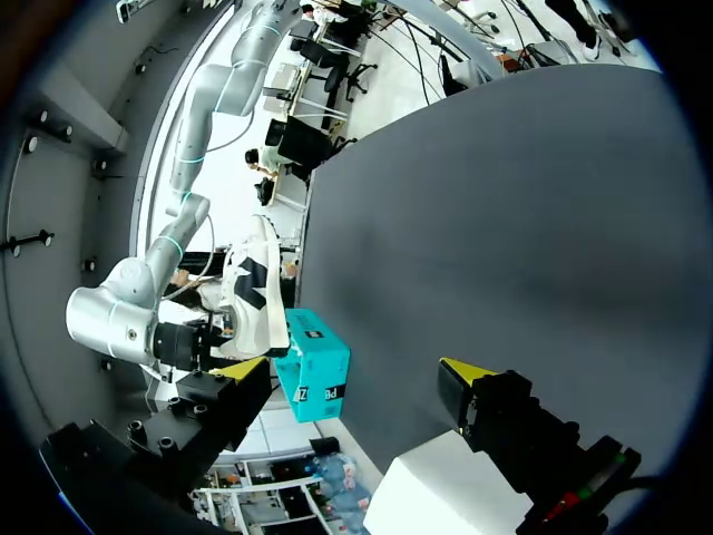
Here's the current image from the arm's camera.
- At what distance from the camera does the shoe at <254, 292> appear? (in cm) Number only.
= 37
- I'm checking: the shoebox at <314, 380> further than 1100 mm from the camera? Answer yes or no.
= no
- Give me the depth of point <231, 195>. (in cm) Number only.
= 287
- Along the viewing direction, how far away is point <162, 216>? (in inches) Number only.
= 97
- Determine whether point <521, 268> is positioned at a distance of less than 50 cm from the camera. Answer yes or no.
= yes
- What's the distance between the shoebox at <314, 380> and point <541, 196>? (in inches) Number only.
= 28
